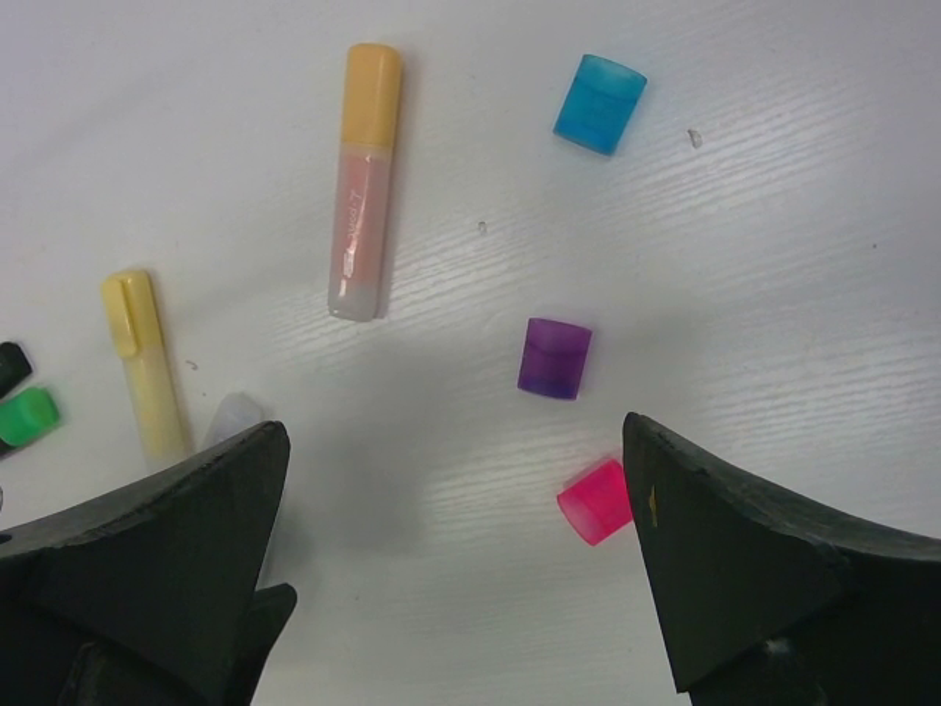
Jaw opening for the purple cap at (x=556, y=346)?
Roughly 2.5 cm.
Calculate the distance from the purple cap at (x=556, y=346) to the green cap at (x=31, y=412).
About 30.8 cm apart.
Which has the lower depth value, the purple cap at (x=556, y=346) or the green cap at (x=31, y=412)?
The purple cap, it seems.
